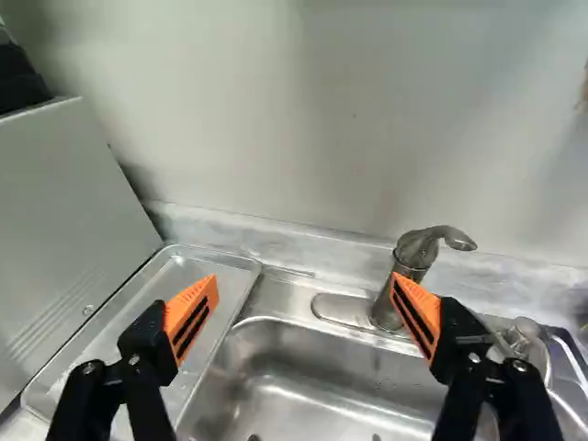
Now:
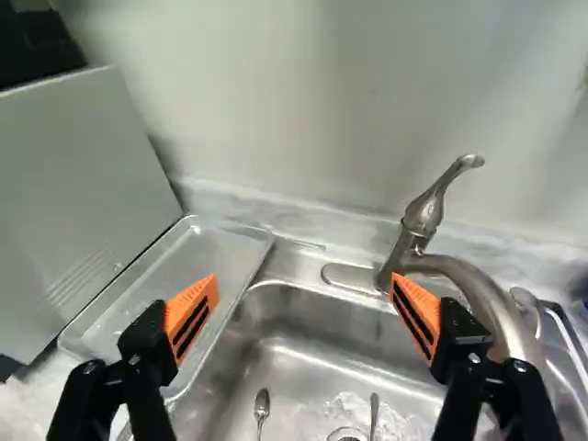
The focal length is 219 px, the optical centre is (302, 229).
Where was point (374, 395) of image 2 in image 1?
[375, 436]
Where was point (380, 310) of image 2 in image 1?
[376, 346]
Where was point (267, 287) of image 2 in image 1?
[254, 323]
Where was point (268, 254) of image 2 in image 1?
[255, 286]
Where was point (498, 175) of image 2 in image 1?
[493, 198]
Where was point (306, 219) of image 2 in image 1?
[294, 246]
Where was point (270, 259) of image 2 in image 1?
[257, 291]
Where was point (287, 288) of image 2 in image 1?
[274, 323]
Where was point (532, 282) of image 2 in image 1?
[536, 307]
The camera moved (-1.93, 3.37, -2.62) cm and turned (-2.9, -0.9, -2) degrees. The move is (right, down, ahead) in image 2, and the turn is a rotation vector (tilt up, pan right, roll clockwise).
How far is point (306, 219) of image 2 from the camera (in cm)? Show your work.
In image 1: (294, 246)
Lens distortion: small
With the camera's turn undone = (294, 246) rotated by (2.9, 0.9, 2) degrees = (297, 235)
Parallax in y = 235 - 219 = 16 px
Pixels from centre = 235 - 229 = 6 px
Depth = (focal length · move down - pixels from centre · move ahead) / parallax = (219 · 3.37 - 6 · (-2.62)) / 16 = (738.03 - (-15.72)) / 16 = 753.75 / 16 = 47.1 cm
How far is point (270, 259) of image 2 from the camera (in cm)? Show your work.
In image 1: (257, 291)
Lens distortion: small
With the camera's turn undone = (257, 291) rotated by (2.9, 0.9, 2) degrees = (259, 278)
Parallax in y = 278 - 259 = 19 px
Pixels from centre = 278 - 229 = 49 px
Depth = (focal length · move down - pixels from centre · move ahead) / parallax = (219 · 3.37 - 49 · (-2.62)) / 19 = (738.03 - (-128.38)) / 19 = 866.41 / 19 = 45.6 cm
